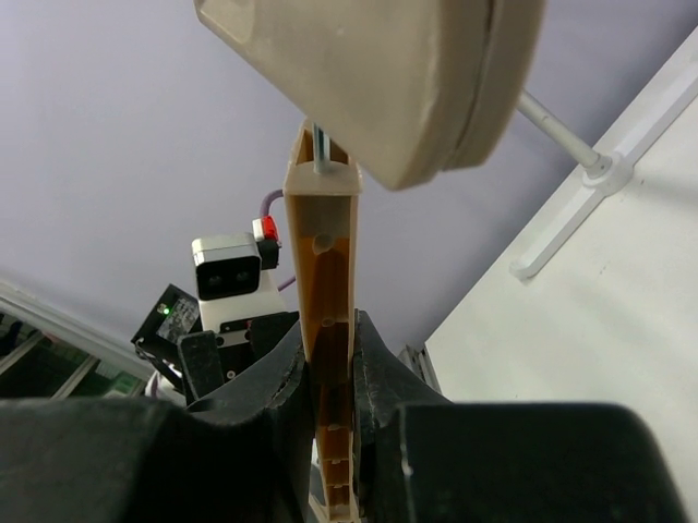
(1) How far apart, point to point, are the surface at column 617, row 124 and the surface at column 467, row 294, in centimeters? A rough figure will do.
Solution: 35
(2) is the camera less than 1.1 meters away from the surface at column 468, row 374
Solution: yep
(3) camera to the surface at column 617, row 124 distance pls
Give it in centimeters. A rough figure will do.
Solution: 64
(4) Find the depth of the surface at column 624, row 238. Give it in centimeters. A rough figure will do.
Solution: 52
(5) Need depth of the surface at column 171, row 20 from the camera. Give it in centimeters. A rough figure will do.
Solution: 62
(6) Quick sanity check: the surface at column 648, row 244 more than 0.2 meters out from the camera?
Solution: yep
